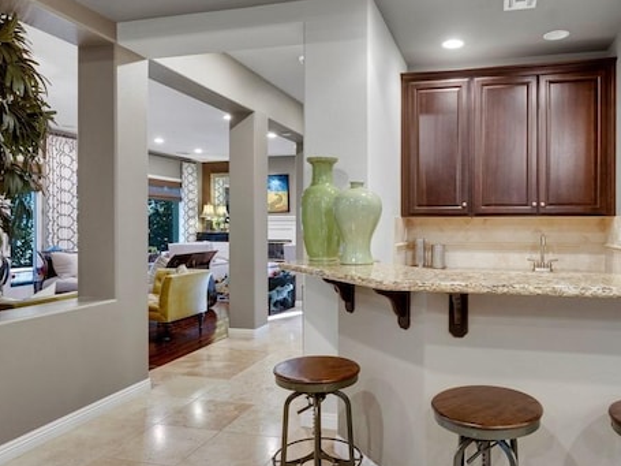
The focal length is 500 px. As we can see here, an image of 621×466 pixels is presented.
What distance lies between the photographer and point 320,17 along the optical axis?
312 cm

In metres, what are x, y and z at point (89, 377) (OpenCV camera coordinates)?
(-1.45, 0.96, 3.39)

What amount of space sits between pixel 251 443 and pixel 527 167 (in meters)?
2.86

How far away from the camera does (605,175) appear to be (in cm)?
370

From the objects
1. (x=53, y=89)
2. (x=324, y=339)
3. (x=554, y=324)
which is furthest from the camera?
(x=53, y=89)

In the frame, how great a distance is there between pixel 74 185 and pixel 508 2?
26.0 feet

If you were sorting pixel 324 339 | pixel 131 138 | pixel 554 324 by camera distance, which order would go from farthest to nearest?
1. pixel 131 138
2. pixel 324 339
3. pixel 554 324

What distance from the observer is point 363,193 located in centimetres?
235

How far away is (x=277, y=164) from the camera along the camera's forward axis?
11122 mm

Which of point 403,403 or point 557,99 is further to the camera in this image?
point 557,99

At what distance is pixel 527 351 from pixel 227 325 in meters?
5.00

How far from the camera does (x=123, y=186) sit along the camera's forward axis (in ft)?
12.1

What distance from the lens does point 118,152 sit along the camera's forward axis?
11.9ft

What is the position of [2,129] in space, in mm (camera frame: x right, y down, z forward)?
(-1781, -600, 3030)

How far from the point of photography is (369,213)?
2360 millimetres

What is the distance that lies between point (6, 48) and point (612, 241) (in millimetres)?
4346

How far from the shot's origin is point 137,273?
3.85 metres

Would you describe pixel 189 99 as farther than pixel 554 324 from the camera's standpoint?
Yes

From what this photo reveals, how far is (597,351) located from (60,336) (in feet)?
9.67

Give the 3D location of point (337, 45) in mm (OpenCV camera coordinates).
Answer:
(170, -1138, 3068)

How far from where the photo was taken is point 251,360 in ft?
15.8

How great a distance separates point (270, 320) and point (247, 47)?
13.2 feet

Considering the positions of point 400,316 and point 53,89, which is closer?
point 400,316
